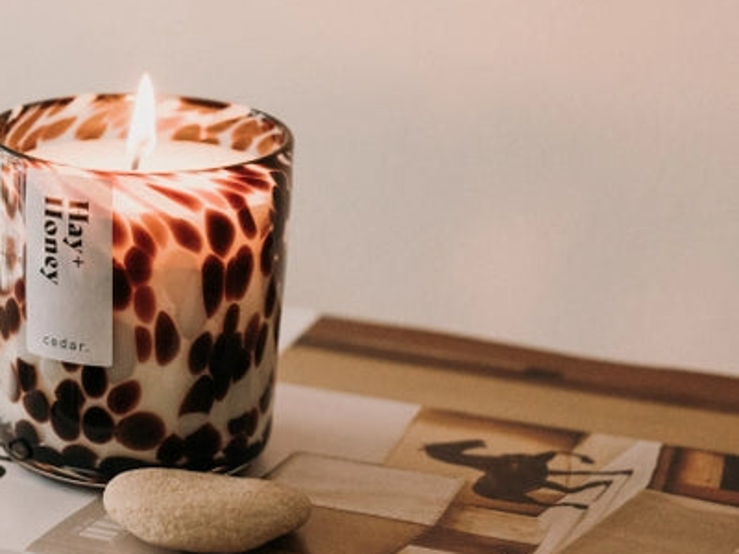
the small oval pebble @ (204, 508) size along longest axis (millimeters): 50
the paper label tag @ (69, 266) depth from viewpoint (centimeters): 62.3
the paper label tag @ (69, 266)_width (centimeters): 2.1
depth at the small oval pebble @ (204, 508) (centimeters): 59.5
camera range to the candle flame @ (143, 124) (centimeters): 66.3
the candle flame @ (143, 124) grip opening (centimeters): 0.7
